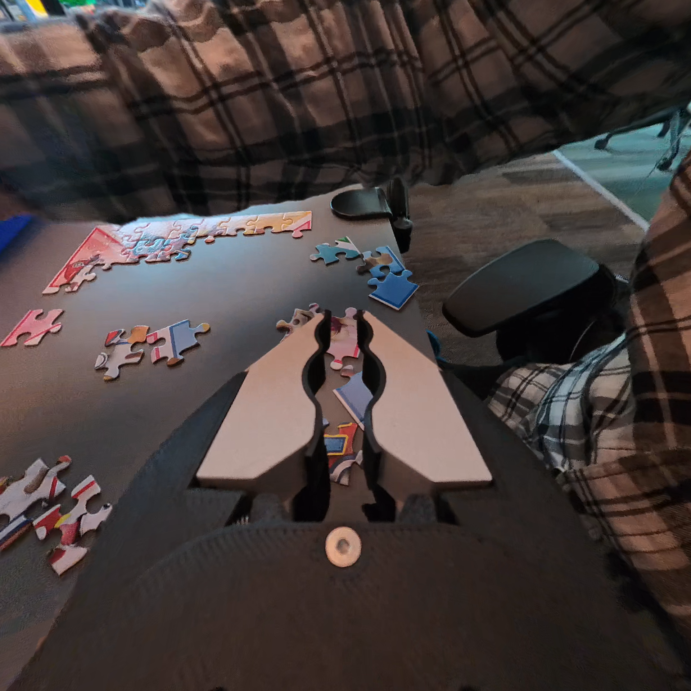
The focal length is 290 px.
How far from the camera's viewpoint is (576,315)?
18.04 inches

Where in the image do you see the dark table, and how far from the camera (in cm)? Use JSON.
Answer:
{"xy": [231, 284], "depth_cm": 28.2}

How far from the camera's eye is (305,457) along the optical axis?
0.226 ft

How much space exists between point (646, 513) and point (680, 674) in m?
0.10

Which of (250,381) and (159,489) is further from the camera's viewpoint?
(250,381)

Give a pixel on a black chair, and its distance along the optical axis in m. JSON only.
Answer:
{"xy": [523, 284], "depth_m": 0.385}

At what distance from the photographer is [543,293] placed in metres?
0.37

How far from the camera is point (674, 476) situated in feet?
0.42

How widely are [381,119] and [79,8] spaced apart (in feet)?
0.48

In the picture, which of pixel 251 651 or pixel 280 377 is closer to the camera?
pixel 251 651

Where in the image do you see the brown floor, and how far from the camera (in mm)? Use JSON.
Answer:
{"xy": [505, 202], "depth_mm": 1654}

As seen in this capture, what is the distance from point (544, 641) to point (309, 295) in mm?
252

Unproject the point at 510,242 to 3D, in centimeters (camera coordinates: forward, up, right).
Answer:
(143.1, 50.7, 81.3)

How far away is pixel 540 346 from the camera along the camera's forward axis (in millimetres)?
490

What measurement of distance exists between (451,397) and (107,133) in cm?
18.1

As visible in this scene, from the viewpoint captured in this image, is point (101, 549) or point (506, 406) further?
point (506, 406)

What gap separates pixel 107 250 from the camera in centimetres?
32.2

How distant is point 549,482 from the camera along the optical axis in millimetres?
63

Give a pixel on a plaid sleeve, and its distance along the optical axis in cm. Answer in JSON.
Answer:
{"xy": [336, 93], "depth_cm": 16.4}

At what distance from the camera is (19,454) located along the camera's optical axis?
192mm

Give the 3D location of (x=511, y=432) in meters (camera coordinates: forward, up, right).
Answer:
(0.074, -0.022, 0.042)
